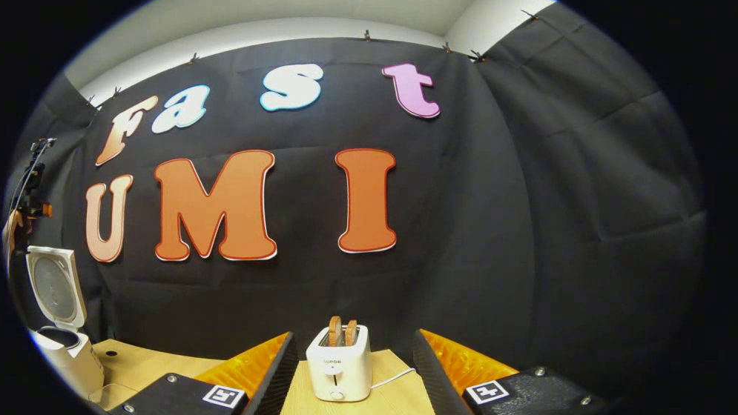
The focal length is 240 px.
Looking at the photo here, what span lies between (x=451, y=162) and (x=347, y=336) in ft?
2.25

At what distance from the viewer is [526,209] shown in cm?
64.3

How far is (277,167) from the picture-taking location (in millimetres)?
626

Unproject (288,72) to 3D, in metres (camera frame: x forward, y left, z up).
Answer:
(0.701, 0.273, 0.567)

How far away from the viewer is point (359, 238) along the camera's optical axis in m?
0.66

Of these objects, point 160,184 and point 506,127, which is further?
point 506,127

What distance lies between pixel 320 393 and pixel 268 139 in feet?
2.57

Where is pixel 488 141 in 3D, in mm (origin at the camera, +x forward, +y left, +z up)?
(725, -415, 269)

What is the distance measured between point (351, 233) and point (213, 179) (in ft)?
1.46

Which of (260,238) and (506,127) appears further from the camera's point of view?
(506,127)

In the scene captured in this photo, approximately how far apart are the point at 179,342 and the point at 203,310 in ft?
0.70

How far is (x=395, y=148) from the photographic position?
73.7 cm

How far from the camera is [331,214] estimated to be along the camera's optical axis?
65.7 centimetres

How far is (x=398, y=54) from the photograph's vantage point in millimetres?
815

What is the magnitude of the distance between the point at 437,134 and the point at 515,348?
849mm

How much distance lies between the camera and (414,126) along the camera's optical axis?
2.520 ft

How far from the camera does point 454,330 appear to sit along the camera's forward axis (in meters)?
0.61

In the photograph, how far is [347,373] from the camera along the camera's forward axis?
0.39 metres

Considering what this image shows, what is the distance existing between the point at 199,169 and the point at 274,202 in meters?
0.27

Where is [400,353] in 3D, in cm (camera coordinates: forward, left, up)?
(66.2, -11.8, -55.5)
